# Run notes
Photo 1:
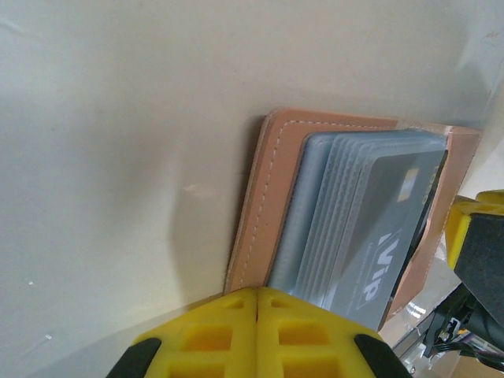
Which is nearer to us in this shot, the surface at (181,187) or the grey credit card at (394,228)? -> surface at (181,187)
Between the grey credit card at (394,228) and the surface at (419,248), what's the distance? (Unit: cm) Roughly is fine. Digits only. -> 5
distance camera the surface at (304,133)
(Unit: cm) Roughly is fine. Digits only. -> 8
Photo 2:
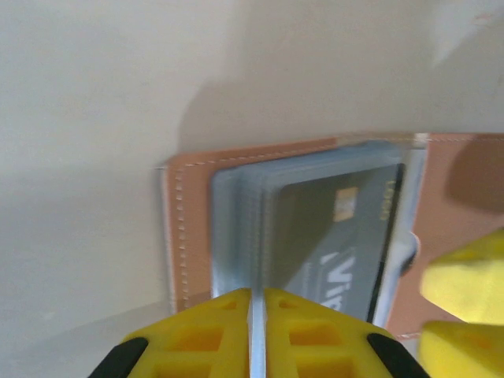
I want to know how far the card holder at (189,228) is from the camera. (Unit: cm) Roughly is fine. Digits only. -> 8
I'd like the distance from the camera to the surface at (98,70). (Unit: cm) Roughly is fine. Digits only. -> 7
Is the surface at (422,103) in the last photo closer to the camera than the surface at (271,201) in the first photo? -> Nope
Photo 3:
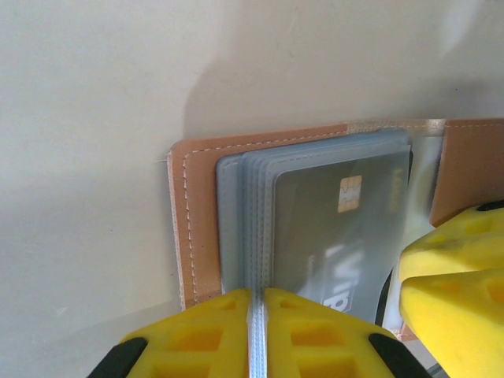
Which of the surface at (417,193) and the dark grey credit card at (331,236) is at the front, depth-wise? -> dark grey credit card at (331,236)
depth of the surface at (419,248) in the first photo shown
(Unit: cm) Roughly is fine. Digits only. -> 14
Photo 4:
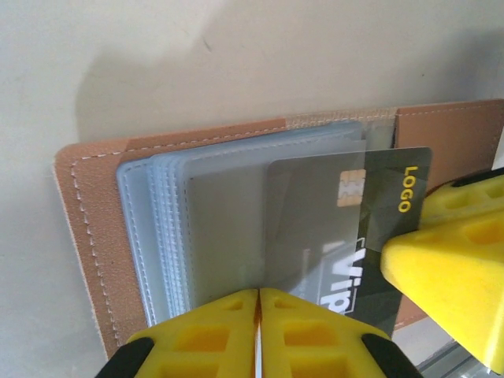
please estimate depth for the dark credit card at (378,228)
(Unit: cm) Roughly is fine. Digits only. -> 10
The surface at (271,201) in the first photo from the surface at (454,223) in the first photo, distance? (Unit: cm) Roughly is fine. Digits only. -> 13
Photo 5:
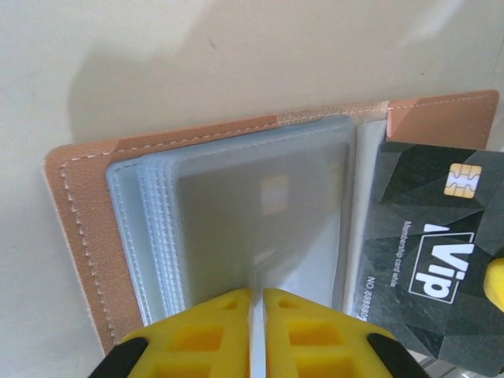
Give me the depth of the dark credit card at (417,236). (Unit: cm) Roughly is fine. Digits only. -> 11
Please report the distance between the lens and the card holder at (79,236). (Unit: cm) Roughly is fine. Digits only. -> 7
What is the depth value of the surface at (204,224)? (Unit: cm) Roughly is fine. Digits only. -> 8
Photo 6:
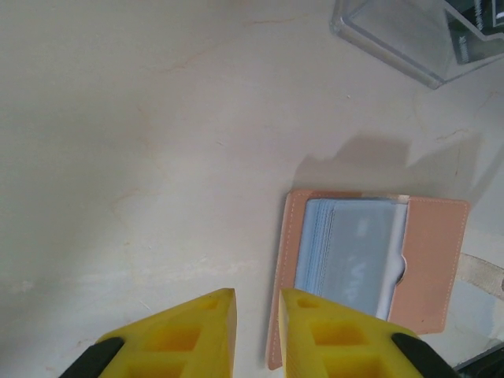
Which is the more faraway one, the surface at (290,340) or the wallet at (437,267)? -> wallet at (437,267)
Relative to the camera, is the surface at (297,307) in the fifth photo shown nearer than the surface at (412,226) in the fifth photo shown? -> Yep
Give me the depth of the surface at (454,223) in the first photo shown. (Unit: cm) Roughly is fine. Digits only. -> 16
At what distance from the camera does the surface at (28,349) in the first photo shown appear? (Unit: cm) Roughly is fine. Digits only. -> 6
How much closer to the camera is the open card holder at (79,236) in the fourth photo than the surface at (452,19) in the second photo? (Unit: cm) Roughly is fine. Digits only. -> 5
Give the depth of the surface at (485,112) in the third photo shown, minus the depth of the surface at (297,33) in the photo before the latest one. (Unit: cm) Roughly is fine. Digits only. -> 6
